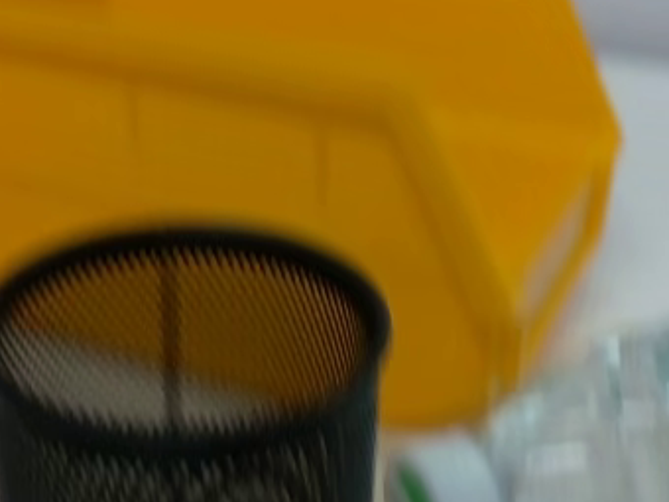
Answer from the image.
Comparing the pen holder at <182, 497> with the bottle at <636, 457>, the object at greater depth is the bottle.
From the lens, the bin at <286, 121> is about 333 millimeters away.
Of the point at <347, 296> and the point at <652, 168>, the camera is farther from the point at <652, 168>.
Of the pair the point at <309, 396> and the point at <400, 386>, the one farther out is the point at <400, 386>.
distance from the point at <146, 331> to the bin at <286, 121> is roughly 87 millimeters
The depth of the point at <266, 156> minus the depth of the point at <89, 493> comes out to 135 millimeters.
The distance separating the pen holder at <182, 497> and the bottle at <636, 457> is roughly 145 millimeters.
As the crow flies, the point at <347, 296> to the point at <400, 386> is 119 millimeters.
